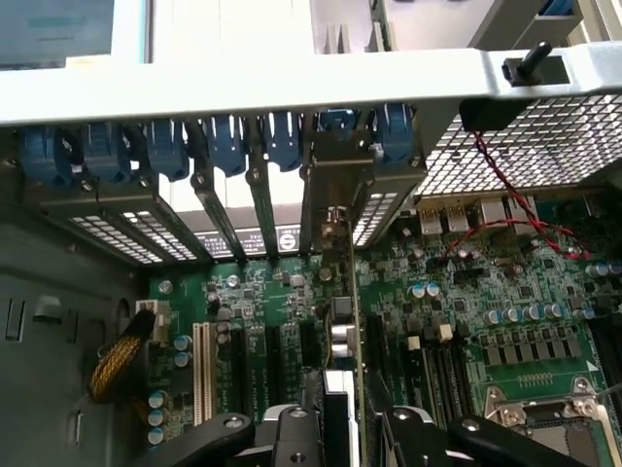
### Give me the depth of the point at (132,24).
about 274 millimetres

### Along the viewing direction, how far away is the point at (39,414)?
about 140 millimetres

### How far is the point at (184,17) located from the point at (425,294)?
about 289 millimetres

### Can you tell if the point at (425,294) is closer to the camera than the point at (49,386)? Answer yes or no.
no

